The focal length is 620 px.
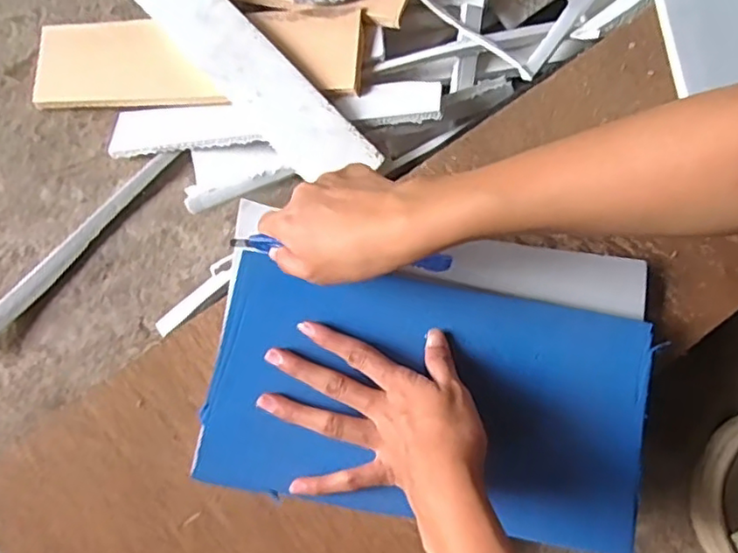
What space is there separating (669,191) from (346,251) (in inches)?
6.65

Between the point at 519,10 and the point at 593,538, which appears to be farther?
the point at 519,10

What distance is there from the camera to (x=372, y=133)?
0.50 metres

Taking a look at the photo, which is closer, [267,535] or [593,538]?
[593,538]

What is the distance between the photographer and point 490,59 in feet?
1.71

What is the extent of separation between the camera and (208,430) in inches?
16.08

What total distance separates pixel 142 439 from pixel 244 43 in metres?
0.31

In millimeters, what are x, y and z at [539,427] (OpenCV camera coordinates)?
(112, 99, 402)

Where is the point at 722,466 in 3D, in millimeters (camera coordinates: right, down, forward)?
(256, 138, 432)

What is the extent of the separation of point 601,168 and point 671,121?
35 mm

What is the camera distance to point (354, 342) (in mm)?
405

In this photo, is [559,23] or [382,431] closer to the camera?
[382,431]

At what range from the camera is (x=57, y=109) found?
56.6cm

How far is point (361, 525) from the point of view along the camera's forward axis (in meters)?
0.42

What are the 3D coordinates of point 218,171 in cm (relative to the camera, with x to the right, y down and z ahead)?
(-12.5, -8.7, 52.8)

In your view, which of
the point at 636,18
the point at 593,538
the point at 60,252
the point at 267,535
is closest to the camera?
the point at 593,538

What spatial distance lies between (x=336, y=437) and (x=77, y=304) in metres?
0.27

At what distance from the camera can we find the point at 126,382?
44.5 centimetres

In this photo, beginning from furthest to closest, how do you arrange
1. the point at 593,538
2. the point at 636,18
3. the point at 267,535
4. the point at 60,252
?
the point at 60,252 → the point at 636,18 → the point at 267,535 → the point at 593,538

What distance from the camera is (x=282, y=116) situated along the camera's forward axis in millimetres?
495

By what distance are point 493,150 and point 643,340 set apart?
176 millimetres

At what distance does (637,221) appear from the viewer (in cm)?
27.8

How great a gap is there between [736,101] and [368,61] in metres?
0.33
